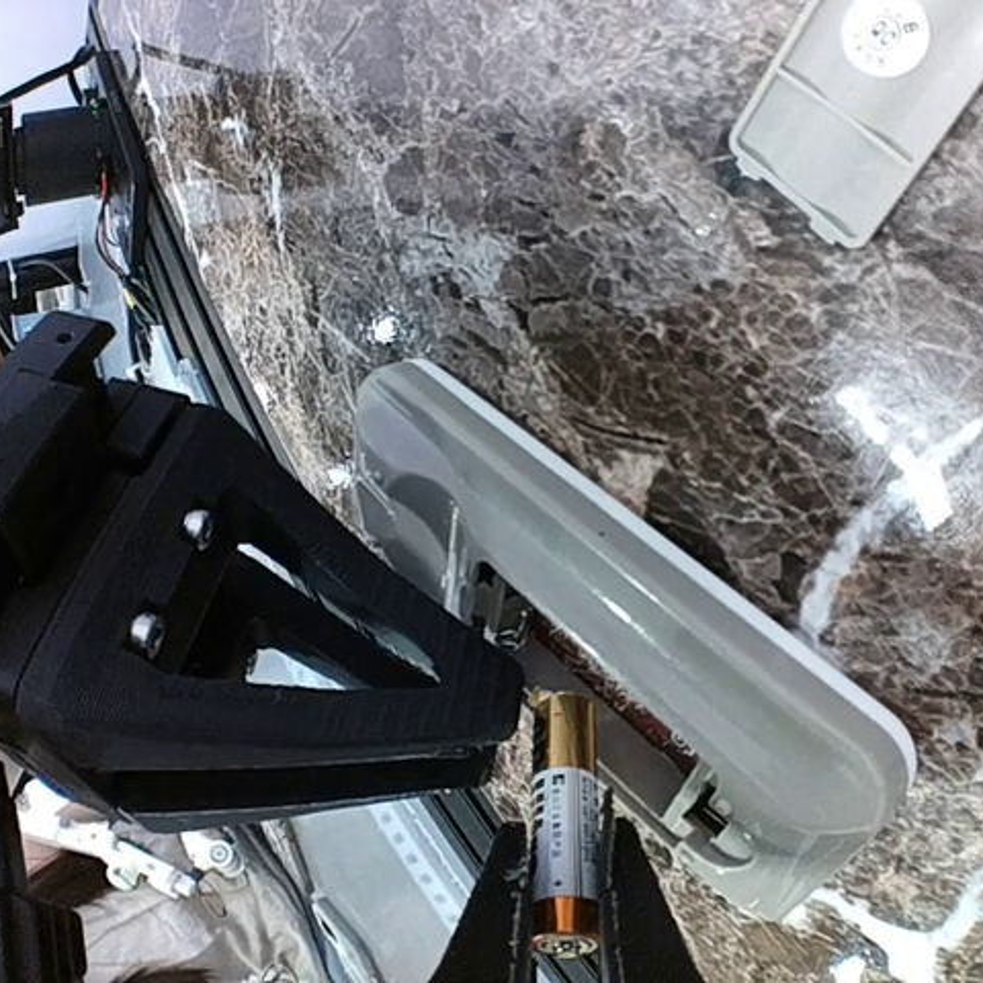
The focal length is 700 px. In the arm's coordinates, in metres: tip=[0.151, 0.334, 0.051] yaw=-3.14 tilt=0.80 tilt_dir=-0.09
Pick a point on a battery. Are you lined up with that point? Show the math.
Battery: pixel (566, 789)
Going straight down, the gripper lands at: (564, 848)
Error right in the picture: about -0.004 m
Error up in the picture: about 0.007 m
Picture right, in the arm's axes = (cos(yaw), sin(yaw)) = (cos(-3.14), sin(-3.14)) = (-1.000, -0.002)
Picture up, in the arm's axes = (-sin(yaw), cos(yaw)) = (0.002, -1.000)
Move = error right * picture right + error up * picture up = -0.004 * (-1.000, -0.002) + 0.007 * (0.002, -1.000) = (0.004, -0.007) m
Goal = tip + move = (0.151, 0.334) + (0.004, -0.007) = (0.155, 0.327) m
Distance to move = sqrt(0.004^2 + (-0.007)^2) = 0.008 m
Lined up (within 0.02 m)? 0.008 < 0.02, so yes
